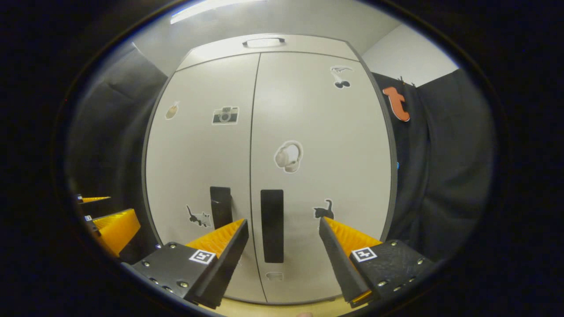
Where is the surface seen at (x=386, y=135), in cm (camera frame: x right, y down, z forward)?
(17.5, -5.1, 18.8)

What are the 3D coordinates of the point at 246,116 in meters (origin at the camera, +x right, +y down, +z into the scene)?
(-0.053, -0.076, 0.192)

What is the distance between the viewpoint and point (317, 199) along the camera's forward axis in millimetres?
181

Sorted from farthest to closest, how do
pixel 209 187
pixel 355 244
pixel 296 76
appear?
pixel 296 76
pixel 209 187
pixel 355 244

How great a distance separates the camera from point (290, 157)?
0.611ft

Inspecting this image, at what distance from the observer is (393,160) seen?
18.3cm

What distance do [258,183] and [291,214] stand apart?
0.210 ft

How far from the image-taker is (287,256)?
17.1cm

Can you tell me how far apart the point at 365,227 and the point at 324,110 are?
22.0 centimetres

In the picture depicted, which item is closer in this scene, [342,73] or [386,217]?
[386,217]

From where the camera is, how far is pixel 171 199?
176 millimetres

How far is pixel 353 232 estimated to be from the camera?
0.104m

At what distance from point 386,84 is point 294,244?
901 mm

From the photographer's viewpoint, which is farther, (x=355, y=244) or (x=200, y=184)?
(x=200, y=184)

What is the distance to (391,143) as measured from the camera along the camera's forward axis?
18.5 cm

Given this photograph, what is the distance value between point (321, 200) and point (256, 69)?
0.892 ft

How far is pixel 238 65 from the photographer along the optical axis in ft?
0.672

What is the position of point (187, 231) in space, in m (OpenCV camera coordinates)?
(-0.163, 0.135, 0.171)

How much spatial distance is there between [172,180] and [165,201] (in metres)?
0.052

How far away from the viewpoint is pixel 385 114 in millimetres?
191

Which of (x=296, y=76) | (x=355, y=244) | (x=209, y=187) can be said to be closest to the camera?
(x=355, y=244)

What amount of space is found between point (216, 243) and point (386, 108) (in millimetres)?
330
